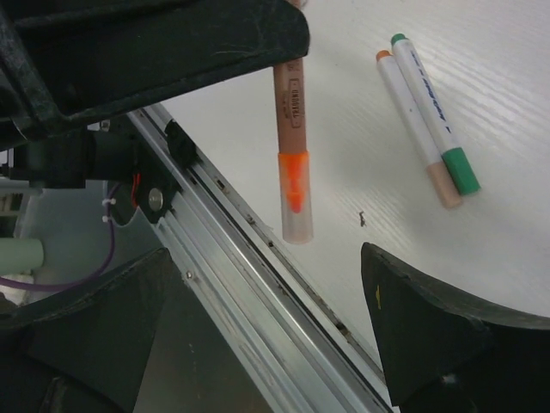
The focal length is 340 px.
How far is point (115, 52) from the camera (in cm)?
9.1
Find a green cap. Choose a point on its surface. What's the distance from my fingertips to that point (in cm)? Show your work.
Where the fingertips would meet: at (264, 252), depth ≈ 14.9 cm
Green cap: at (455, 159), depth ≈ 21.4 cm
Ahead = object depth - fingertip depth = 21.4 - 14.9 = 6.5 cm
Right of the fingertips ≈ 11.9 cm
Down from the fingertips ≈ -5.0 cm
Distance = sqrt(ahead^2 + right^2 + down^2) = sqrt(6.5^2 + 11.9^2 + (-5.0)^2) = 14.5 cm
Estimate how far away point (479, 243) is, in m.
0.21
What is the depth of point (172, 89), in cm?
9.4
